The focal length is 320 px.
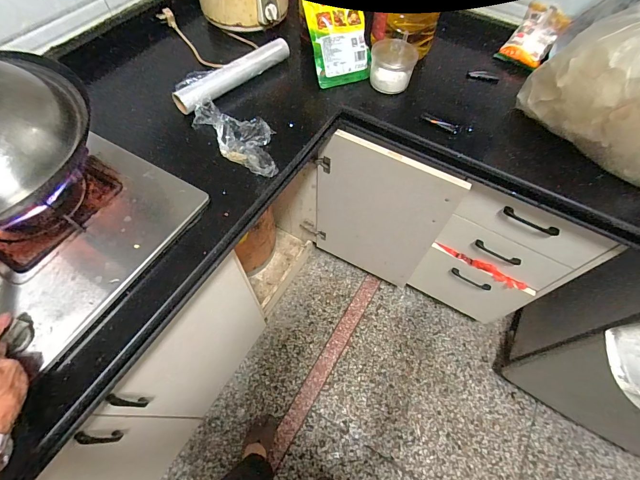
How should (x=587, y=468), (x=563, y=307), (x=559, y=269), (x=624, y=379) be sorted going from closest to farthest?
1. (x=624, y=379)
2. (x=559, y=269)
3. (x=563, y=307)
4. (x=587, y=468)

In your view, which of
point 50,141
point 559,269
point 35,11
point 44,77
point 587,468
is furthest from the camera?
point 587,468

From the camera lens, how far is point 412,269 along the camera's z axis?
1.110 meters

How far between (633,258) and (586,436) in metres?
0.778

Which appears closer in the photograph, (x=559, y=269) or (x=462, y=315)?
(x=559, y=269)

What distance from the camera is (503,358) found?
1.219 metres

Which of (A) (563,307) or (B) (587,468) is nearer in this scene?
(A) (563,307)

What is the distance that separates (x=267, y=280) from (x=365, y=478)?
29.79 inches

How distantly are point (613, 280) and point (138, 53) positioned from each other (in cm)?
130.0

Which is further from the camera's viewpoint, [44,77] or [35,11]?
[35,11]

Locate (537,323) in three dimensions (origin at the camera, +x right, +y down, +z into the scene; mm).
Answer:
(722, 275, 1029)

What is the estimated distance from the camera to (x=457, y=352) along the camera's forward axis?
1.237m

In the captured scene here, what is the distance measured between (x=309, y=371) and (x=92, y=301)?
0.866m

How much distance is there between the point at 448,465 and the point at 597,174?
3.263 feet

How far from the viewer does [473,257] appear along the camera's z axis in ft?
3.052

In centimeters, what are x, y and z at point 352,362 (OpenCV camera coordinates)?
(12.6, 46.4, 121.7)

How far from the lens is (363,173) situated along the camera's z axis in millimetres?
865

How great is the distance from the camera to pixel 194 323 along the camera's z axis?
2.257ft

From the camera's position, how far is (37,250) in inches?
21.24

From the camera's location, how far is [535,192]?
2.125ft

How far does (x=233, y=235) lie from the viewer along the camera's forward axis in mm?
589

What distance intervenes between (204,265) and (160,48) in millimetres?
606

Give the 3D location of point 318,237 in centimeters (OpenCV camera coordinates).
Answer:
(-0.5, -1.0, 126.7)
